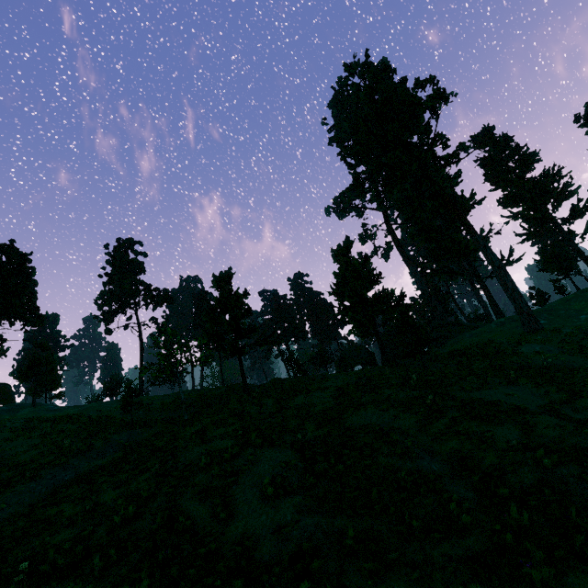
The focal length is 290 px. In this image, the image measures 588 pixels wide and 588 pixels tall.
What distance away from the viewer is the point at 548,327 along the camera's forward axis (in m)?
30.5

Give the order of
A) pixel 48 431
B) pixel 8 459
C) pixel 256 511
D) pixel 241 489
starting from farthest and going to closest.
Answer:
pixel 48 431
pixel 8 459
pixel 241 489
pixel 256 511

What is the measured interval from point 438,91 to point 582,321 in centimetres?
3355

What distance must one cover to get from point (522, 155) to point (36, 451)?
274 feet

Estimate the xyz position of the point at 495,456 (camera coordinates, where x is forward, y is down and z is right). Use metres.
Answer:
(10.09, 5.57, 6.92)

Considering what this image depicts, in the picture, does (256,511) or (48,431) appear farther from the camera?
(48,431)

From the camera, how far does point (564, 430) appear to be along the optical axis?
36.2ft

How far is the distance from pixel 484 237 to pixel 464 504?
2490 inches

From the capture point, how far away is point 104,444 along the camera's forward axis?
59.1ft

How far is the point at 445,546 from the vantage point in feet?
22.6

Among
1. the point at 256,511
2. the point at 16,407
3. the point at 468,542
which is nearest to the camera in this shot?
the point at 468,542

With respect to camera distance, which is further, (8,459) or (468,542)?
(8,459)

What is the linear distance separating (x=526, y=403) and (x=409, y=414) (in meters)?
6.04

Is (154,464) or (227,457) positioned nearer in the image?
(227,457)

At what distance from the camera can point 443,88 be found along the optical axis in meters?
39.4

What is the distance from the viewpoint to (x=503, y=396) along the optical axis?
51.4 feet

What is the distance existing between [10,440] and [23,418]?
6.78 metres

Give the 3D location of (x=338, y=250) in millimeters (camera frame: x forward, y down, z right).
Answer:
(37344, -5543, 5660)

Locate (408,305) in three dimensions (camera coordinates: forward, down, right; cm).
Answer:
(3173, 124, 1235)

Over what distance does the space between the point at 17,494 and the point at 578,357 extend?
111 feet

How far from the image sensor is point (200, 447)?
1399 centimetres

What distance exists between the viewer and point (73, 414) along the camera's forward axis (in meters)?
30.1

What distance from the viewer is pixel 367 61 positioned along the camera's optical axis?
4550 cm
